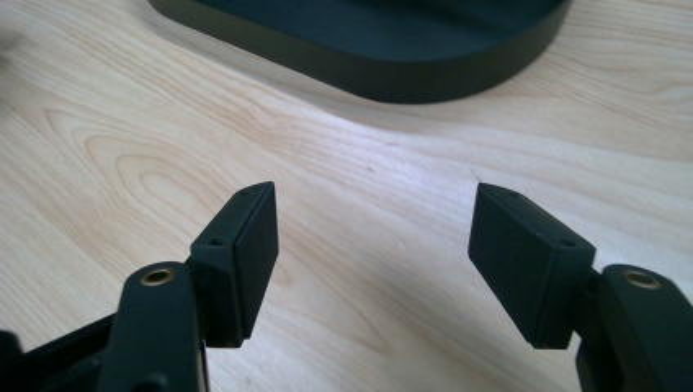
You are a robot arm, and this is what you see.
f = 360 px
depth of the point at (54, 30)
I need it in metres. 0.257 metres
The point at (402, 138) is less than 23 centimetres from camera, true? yes
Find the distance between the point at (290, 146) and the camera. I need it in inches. 7.0 inches
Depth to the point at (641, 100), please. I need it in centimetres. 15.4 centimetres
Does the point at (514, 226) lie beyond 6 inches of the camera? no
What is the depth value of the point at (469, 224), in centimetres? 14.6 centimetres
